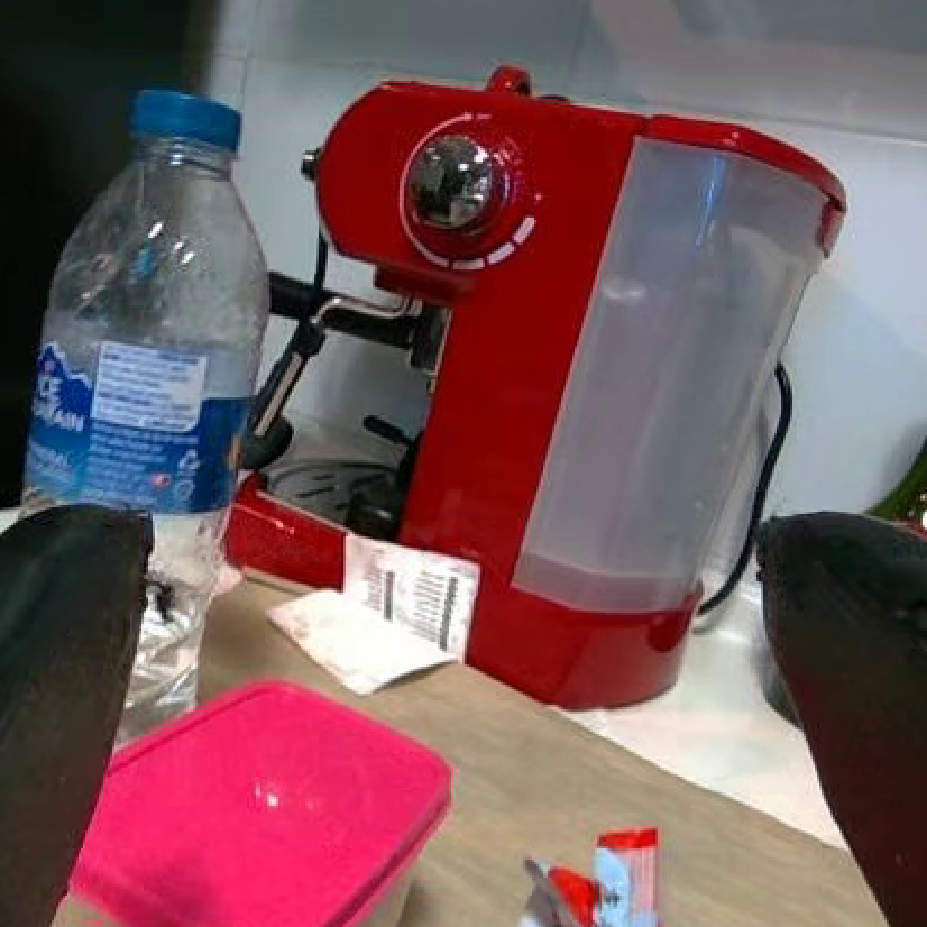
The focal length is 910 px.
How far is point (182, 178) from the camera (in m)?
0.248
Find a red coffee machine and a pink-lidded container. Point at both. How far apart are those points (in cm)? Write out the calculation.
Red coffee machine: at (571, 396), depth ~ 41.7 cm
Pink-lidded container: at (261, 824), depth ~ 18.8 cm
Difference in the image plane ~ 15.0 cm
Depth difference = 41.7 - 18.8 = 22.9 cm
Total distance = sqrt(difference in the image plane**2 + depth difference**2) = sqrt(15.0**2 + 22.9**2) = 27.4 cm
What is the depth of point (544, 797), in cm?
34.9
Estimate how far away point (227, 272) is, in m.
0.249
